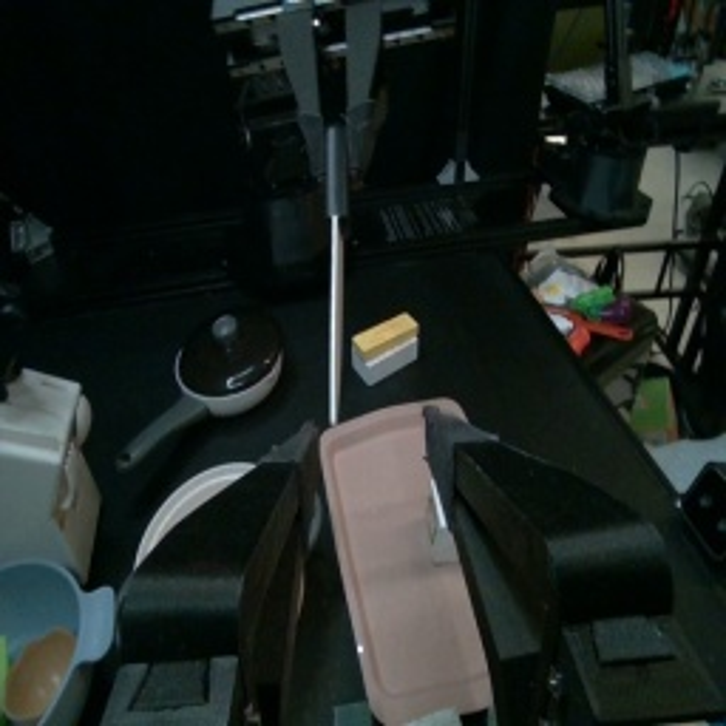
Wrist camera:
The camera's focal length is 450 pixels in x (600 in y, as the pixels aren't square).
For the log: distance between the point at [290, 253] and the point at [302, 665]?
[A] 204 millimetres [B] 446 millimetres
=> [B]
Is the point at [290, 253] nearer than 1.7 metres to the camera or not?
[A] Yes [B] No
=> [A]
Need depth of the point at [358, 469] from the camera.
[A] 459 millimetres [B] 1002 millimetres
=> [A]
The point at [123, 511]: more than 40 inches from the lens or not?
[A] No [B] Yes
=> [A]
